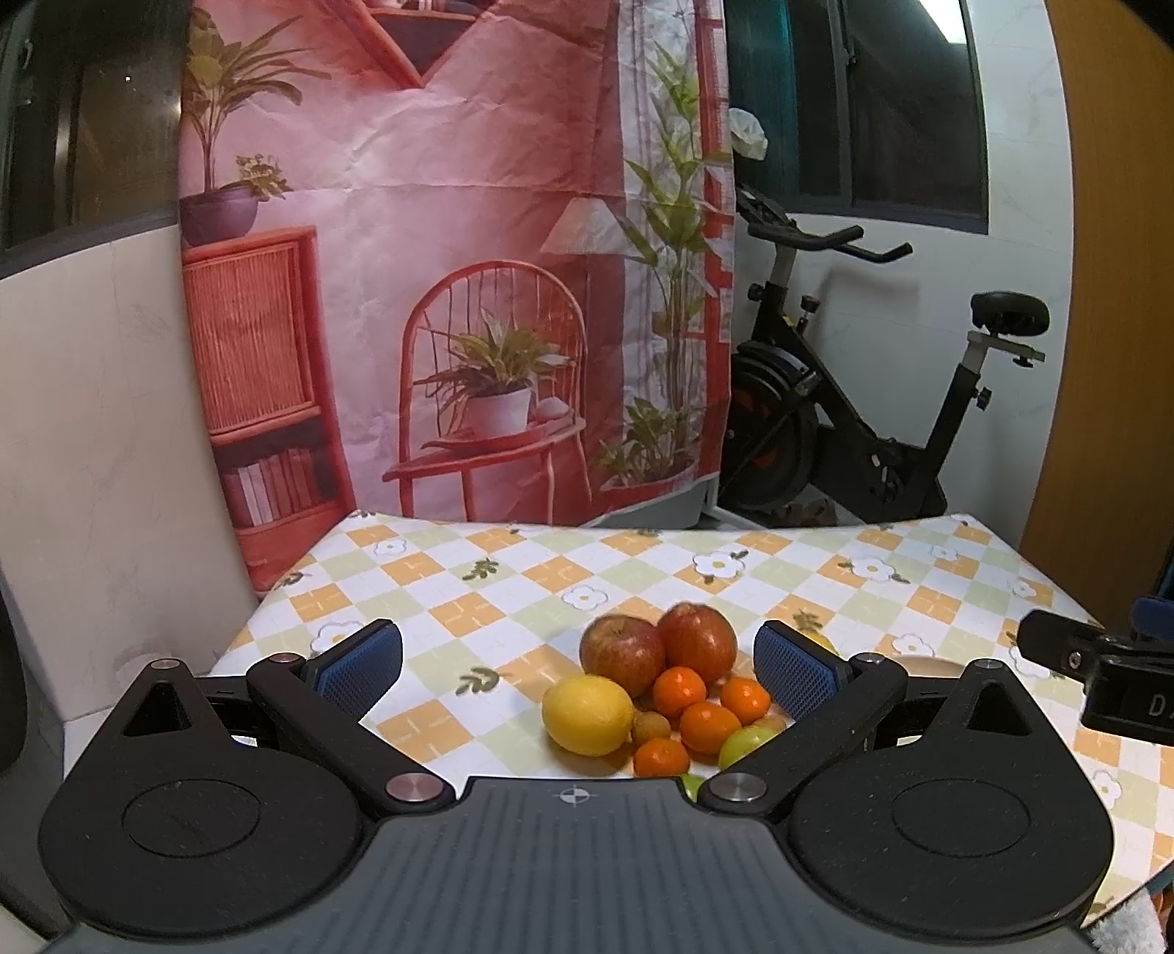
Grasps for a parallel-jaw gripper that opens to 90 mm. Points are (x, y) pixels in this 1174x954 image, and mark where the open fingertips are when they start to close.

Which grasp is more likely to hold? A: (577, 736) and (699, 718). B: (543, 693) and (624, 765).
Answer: B

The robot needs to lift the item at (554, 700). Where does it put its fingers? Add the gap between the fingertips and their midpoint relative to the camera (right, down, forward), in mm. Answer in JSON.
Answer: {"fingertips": [[525, 733], [650, 720]], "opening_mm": 87, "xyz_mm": [9, 158, 353]}

